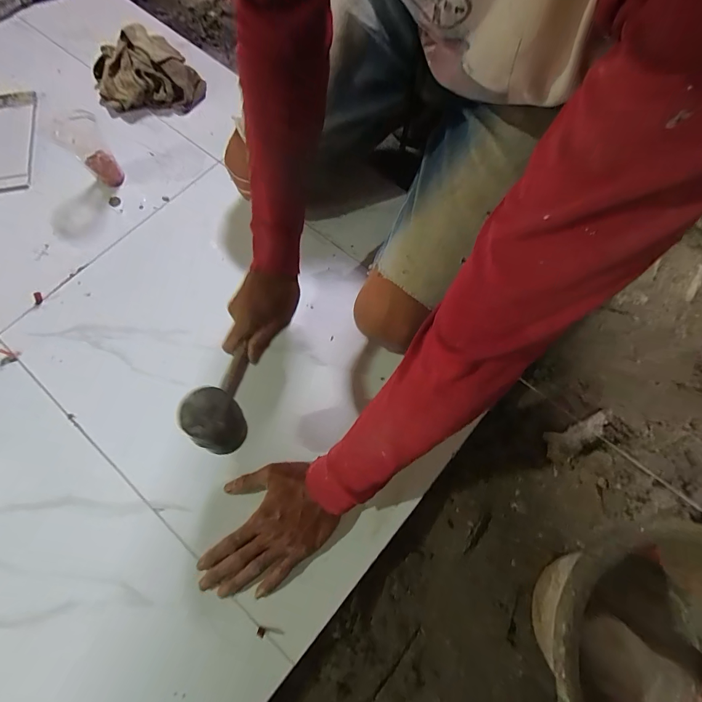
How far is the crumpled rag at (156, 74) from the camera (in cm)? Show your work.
Opposite edges: (95, 85), (206, 85)
True size ≈ 20.0 cm
Size in the image = 206 − 95 = 111 px
Focal length ≈ 370 px
Distance from the camera = focal length × true size / size in the image = 370 × 20.0 / 111 = 66.7 cm
